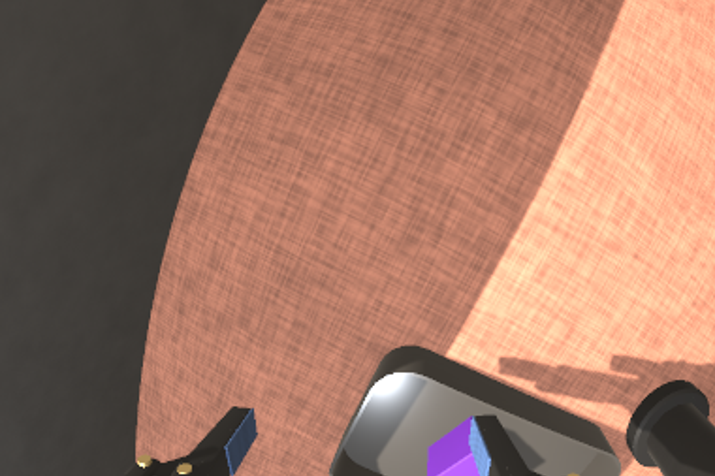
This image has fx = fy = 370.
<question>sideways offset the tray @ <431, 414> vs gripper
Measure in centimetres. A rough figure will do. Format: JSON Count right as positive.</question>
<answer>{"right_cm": 5}</answer>
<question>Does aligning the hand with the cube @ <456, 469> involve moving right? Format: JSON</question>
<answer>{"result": true}</answer>
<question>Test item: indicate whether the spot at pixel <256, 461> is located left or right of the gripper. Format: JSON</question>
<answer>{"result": "left"}</answer>
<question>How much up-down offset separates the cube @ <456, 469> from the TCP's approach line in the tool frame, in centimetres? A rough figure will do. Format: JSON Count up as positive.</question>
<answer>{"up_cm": -10}</answer>
